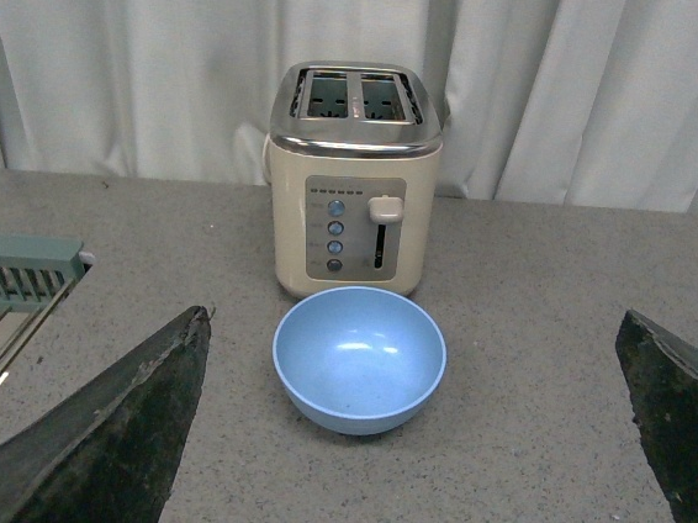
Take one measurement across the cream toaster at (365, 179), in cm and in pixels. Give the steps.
True size ≈ 14.5 cm
Endpoints: (270, 179), (435, 179)
Size in pixels = 435 - 270 = 165 px
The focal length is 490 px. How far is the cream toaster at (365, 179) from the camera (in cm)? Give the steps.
Distance from the camera = focal length × true size / size in pixels = 490 × 14.5 / 165 = 43.1 cm
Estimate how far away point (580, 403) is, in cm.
42.0
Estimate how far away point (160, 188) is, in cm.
69.3
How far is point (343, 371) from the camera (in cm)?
43.1
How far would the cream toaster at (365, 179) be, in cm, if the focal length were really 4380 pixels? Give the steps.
Distance from the camera = focal length × true size / size in pixels = 4380 × 14.5 / 165 = 384.9 cm
